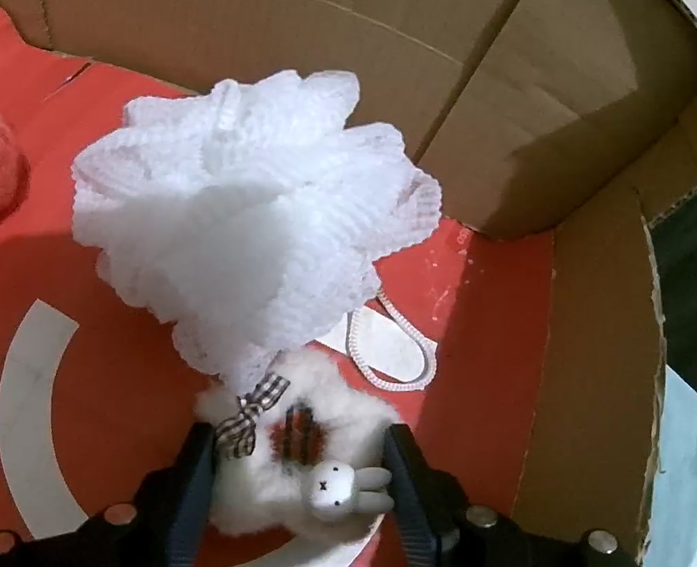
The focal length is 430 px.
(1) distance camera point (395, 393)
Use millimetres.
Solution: Roughly 145 millimetres.
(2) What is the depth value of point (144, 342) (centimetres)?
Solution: Roughly 12.3 centimetres.
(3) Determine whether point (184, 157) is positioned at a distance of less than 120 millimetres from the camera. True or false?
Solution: True.
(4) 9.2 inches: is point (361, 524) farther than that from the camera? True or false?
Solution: False.
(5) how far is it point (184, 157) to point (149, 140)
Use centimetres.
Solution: Roughly 1.2 centimetres.
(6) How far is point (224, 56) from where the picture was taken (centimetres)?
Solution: Roughly 15.8 centimetres.
